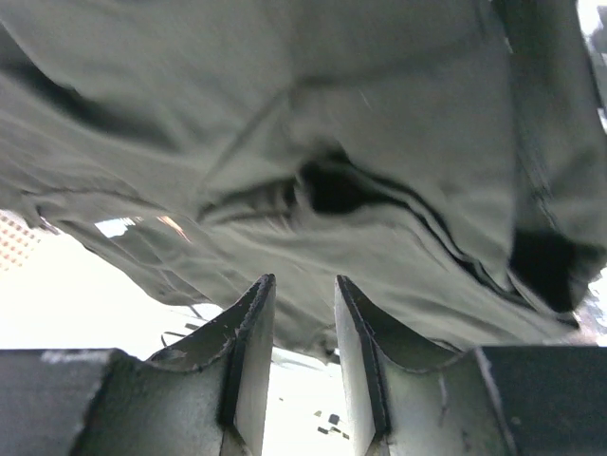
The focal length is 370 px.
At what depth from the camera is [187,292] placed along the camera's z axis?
17.18 inches

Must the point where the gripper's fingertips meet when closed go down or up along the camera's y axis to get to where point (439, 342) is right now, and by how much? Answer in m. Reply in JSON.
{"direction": "down", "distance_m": 0.060}

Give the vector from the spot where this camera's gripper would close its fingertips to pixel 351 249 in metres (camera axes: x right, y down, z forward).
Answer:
(0.025, -0.010, 0.044)

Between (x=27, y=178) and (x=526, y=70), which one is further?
(x=27, y=178)

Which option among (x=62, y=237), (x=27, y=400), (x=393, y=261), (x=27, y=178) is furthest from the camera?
(x=62, y=237)

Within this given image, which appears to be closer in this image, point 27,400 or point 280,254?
point 27,400

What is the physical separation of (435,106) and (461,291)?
0.111 meters

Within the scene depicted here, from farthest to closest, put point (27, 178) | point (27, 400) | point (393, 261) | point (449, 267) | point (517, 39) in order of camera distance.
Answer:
1. point (27, 178)
2. point (393, 261)
3. point (449, 267)
4. point (517, 39)
5. point (27, 400)

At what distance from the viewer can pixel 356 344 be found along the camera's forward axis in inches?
3.44

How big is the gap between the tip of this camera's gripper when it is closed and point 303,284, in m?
0.126

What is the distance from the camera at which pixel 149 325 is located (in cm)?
84.2

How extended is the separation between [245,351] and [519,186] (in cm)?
10.6

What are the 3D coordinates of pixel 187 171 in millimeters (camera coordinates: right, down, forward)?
(-62, -31, 192)

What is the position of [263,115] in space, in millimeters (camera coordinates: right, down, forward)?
(-18, -47, 148)

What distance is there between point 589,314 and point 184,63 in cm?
21.3

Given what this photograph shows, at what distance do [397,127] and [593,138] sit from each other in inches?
2.20

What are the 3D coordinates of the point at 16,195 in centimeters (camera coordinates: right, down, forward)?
(-34.7, -4.4, 43.8)

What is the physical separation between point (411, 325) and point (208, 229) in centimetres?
15.1

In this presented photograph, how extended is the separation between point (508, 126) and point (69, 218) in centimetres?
43.9

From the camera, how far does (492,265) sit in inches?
5.83

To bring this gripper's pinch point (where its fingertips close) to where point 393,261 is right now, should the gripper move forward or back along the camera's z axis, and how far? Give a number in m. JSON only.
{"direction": "forward", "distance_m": 0.045}

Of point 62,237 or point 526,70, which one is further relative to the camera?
point 62,237

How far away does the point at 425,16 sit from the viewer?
3.68 inches

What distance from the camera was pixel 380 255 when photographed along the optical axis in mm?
193

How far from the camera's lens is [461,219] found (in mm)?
143

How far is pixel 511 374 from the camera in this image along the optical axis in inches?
1.27

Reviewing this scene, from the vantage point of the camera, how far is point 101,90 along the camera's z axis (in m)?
0.153
